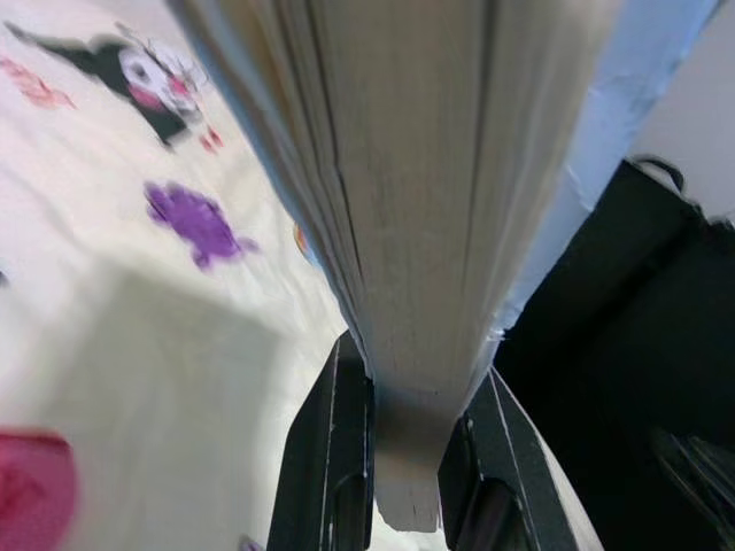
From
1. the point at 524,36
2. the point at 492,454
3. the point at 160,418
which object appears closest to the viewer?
the point at 524,36

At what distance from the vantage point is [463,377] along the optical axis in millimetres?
67

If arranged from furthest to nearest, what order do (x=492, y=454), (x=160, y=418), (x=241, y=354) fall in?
(x=241, y=354) → (x=160, y=418) → (x=492, y=454)

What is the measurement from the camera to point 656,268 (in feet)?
2.91

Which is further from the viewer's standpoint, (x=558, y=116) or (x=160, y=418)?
(x=160, y=418)

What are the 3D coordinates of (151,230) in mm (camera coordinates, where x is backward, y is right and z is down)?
(-409, -190, -35)

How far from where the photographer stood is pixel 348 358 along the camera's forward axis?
0.08m

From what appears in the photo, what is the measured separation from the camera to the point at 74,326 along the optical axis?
28.9 centimetres

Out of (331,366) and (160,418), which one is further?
(160,418)

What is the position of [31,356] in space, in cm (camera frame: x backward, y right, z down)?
(-25.9, -18.6, 4.8)

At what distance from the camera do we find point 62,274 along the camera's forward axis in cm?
31.3

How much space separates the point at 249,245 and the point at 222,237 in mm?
31

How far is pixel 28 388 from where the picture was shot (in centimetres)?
24.4

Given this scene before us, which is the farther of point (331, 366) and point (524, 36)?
point (331, 366)

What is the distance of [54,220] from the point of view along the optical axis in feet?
1.11

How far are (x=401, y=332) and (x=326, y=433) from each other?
0.02 meters

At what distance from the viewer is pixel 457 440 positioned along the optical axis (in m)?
0.07

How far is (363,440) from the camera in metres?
0.07

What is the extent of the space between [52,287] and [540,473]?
32.9 centimetres

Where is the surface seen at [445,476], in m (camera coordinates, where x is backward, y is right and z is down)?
(-0.078, 0.012, 0.034)
